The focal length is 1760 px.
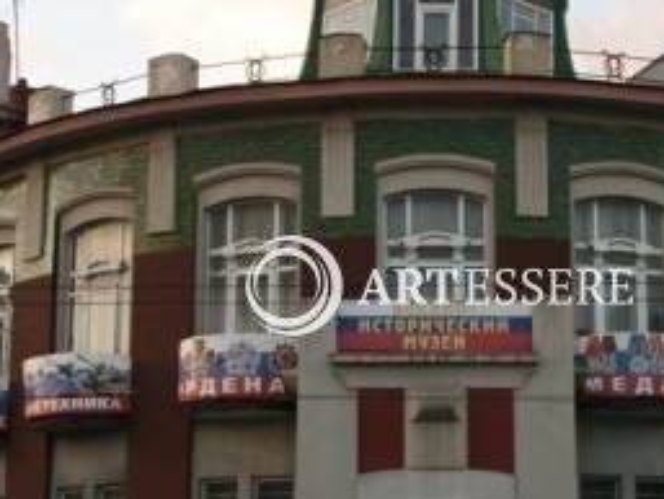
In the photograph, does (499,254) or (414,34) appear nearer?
(499,254)

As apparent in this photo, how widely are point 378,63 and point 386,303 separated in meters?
7.97

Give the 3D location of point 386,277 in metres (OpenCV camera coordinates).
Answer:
(0.82, 0.43, 26.40)

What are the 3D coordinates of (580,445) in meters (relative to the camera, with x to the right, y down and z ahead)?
(3.68, 2.92, 25.94)

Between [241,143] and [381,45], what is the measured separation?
500 cm

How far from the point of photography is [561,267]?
2632 cm

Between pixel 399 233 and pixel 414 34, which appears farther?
pixel 414 34

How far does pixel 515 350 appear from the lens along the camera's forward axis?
23884mm

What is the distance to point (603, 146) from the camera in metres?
27.0

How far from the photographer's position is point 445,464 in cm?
2368

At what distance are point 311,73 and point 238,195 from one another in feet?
15.1

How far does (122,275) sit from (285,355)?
3813mm

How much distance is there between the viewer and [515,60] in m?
27.2

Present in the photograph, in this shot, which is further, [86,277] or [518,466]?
[86,277]

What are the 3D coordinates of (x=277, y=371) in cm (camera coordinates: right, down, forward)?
(-79, 177, 2567)

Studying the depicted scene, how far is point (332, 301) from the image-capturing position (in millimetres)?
25913

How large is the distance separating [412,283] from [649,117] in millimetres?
4629

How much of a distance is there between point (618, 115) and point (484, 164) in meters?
2.33

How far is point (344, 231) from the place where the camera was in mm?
26518

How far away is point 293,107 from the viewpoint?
2700 centimetres

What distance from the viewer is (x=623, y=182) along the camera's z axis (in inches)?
1061
